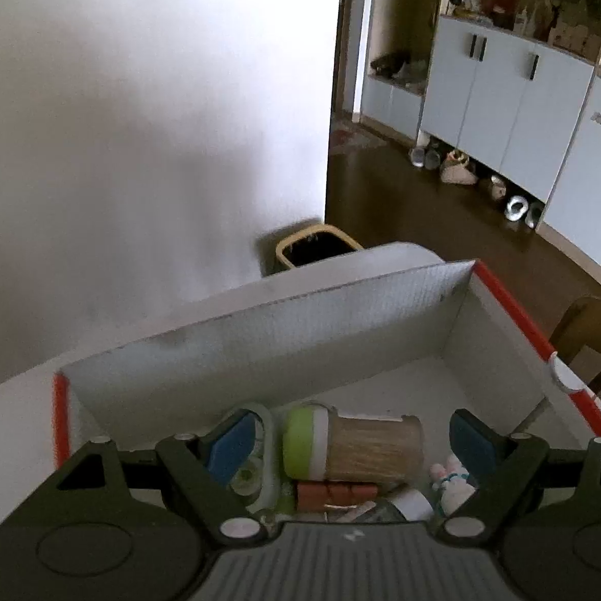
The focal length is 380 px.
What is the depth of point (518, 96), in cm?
148.9
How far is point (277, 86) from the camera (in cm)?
80.8
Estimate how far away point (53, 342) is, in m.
0.88
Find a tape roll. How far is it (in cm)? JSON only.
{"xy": [255, 469], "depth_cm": 21.5}
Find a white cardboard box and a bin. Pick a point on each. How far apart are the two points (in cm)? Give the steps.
White cardboard box: pixel (275, 341), depth ≈ 22.1 cm
Bin: pixel (316, 244), depth ≈ 116.9 cm
Difference in the image plane ≈ 26.1 cm
Depth difference = 116.9 - 22.1 = 94.8 cm
Total distance = √(difference in the image plane² + depth difference²) = √(26.1² + 94.8²) = 98.3 cm
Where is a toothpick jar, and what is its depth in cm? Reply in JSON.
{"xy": [357, 446], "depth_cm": 20.7}
